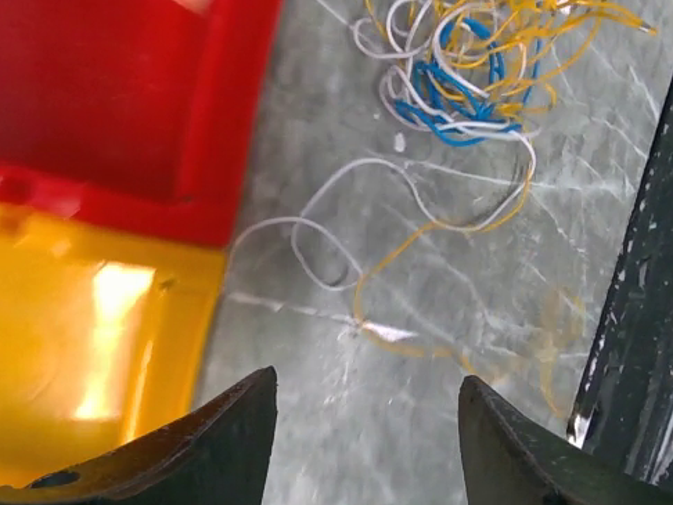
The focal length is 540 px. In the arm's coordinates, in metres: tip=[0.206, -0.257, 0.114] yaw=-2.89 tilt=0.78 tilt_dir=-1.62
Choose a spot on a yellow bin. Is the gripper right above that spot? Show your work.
Yellow bin: pixel (78, 321)
Spot straight below the gripper: (314, 328)
Offset right in the image ≈ -0.098 m
Offset up in the image ≈ 0.007 m
Image right, in the arm's axes = (cos(yaw), sin(yaw)) = (cos(-2.89), sin(-2.89)) = (-0.969, -0.249)
Image up, in the arm's axes = (-sin(yaw), cos(yaw)) = (0.249, -0.969)
Move = offset right * image right + offset up * image up = -0.098 * (-0.969, -0.249) + 0.007 * (0.249, -0.969) = (0.097, 0.018) m
Goal = tip + move = (0.206, -0.257) + (0.097, 0.018) = (0.303, -0.239) m
Distance to move = sqrt(0.097^2 + 0.018^2) = 0.099 m
Lined up (within 0.02 m)? 0.099 >= 0.02, so no
